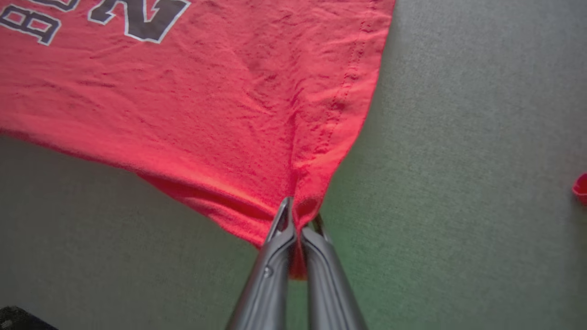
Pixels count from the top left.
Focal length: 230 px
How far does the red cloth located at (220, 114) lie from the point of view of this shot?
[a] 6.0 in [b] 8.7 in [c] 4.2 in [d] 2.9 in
[a]
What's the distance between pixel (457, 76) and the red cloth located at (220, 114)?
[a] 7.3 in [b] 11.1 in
[a]
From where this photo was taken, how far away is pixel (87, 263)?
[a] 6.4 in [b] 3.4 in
[a]
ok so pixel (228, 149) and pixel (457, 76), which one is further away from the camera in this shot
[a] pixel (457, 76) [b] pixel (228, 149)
[a]
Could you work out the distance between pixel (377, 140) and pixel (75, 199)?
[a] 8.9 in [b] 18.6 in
[a]
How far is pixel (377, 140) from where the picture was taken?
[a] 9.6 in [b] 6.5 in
[b]
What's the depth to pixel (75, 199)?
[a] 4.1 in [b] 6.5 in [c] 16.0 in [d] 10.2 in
[b]
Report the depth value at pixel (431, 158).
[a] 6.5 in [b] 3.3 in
[a]
